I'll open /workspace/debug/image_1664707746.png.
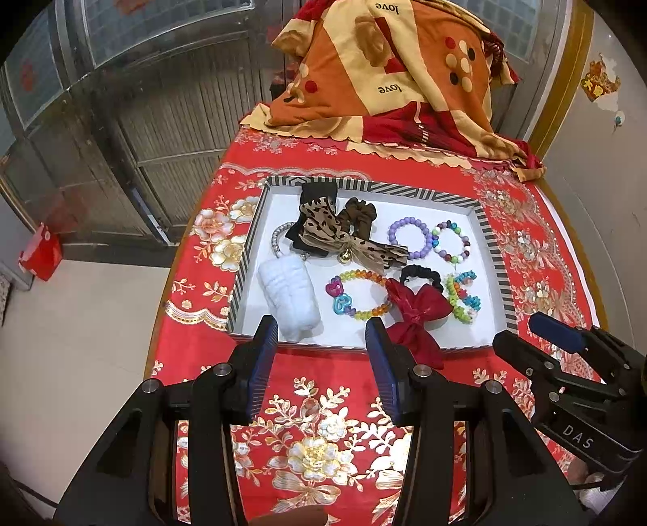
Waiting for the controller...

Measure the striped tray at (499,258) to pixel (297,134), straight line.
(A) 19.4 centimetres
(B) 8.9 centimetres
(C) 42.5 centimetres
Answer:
C
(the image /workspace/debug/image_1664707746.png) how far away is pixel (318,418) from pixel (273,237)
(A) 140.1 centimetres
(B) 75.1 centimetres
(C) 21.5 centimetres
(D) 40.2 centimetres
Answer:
C
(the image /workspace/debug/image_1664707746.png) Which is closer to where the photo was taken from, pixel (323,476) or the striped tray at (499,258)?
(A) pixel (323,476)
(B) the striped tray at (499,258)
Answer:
A
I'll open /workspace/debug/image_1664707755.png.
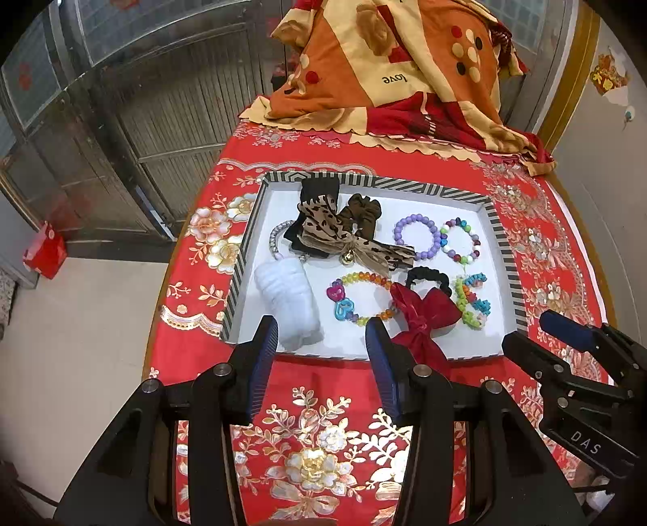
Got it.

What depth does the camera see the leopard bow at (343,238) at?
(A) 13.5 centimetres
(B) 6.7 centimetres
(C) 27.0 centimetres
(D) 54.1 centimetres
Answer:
C
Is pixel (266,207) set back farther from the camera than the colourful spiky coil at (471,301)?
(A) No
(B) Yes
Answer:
B
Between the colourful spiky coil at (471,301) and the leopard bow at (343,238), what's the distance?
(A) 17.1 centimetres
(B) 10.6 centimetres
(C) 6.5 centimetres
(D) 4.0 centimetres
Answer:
A
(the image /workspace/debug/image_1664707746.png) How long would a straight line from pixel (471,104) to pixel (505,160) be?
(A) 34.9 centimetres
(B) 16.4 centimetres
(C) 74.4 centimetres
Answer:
B
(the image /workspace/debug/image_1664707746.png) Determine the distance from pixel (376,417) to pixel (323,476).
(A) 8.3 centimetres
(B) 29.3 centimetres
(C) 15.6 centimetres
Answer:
A
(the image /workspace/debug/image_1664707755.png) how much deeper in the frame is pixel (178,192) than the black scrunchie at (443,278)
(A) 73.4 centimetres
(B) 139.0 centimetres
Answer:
A
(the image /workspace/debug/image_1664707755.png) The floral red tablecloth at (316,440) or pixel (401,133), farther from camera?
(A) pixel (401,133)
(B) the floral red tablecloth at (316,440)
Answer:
A
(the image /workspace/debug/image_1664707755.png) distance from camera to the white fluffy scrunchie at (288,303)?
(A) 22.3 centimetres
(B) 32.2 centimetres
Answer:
A
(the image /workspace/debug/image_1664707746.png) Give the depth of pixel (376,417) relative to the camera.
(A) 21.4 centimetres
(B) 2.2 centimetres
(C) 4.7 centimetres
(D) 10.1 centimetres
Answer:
A
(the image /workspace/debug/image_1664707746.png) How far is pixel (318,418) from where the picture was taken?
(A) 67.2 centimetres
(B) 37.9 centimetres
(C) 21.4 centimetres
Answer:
C
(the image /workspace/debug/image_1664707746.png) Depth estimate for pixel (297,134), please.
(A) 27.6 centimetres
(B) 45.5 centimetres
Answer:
B
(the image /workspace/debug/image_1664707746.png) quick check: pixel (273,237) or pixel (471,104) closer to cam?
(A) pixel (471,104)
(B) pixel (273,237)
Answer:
B
